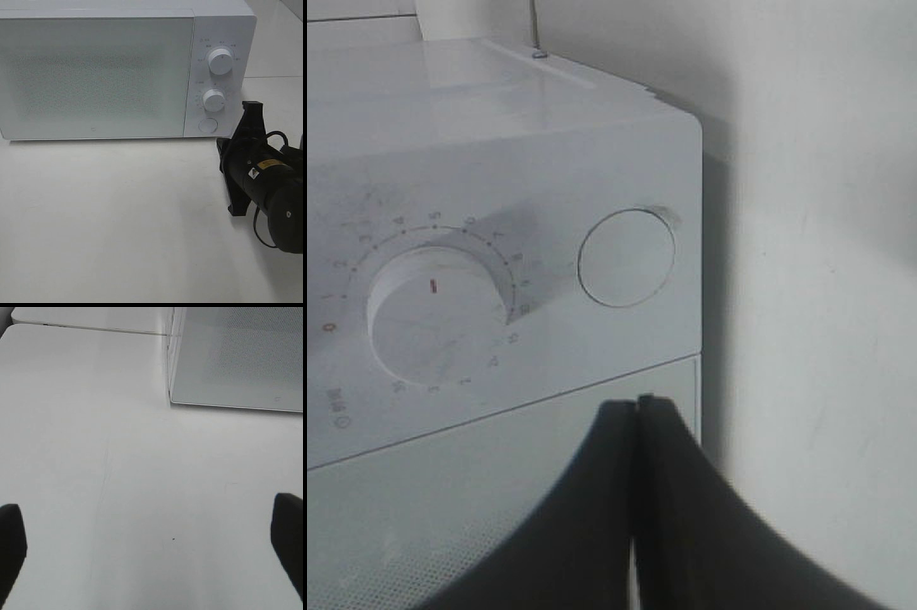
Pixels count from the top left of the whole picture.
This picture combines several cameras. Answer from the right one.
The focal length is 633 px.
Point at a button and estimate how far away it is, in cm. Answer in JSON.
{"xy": [626, 258], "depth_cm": 21.1}
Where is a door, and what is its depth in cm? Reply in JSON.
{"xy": [379, 535], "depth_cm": 21.5}
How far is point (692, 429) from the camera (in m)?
0.26
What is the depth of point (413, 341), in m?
0.17
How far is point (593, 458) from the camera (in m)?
0.09
